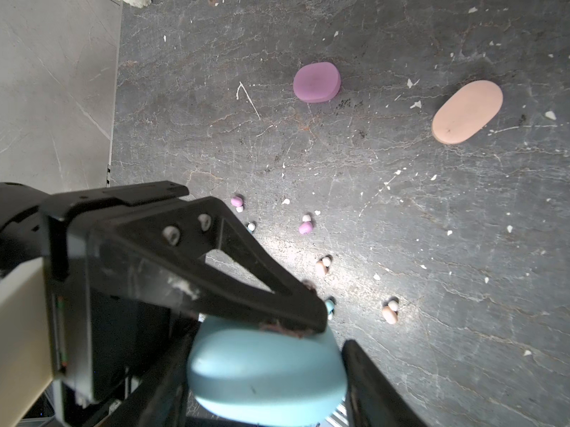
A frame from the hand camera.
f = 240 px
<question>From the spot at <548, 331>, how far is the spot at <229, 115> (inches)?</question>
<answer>18.6</answer>
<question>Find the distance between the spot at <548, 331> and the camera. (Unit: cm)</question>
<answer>26.7</answer>
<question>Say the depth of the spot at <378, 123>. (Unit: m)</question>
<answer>0.306</answer>
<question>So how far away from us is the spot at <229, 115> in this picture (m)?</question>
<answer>0.397</answer>
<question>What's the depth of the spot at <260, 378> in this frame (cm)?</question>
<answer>8.2</answer>
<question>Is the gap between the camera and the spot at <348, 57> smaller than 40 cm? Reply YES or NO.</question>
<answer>YES.</answer>
